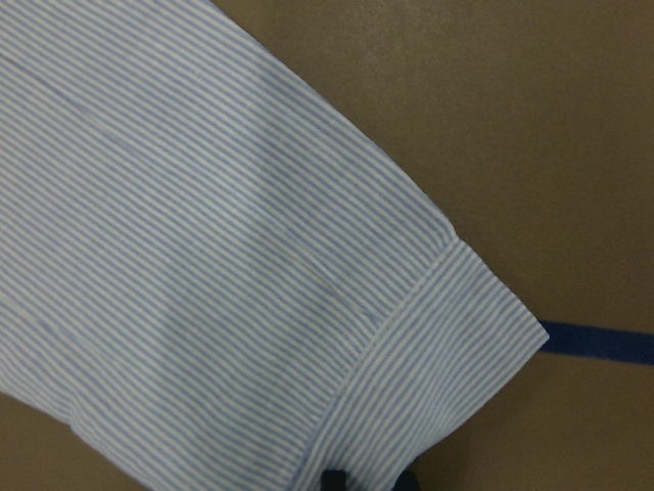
Prompt: Along the viewing direction, how far away is pixel (546, 337)?
Response: around 149 millimeters

Prompt: what is distance of pixel (12, 147) to the camera
Response: around 154 millimeters

Prompt: From the camera, how far is pixel (624, 472)?
Response: around 150 millimeters

Prompt: Compute the depth of pixel (233, 458) in camera coordinates.
Response: around 149 millimeters

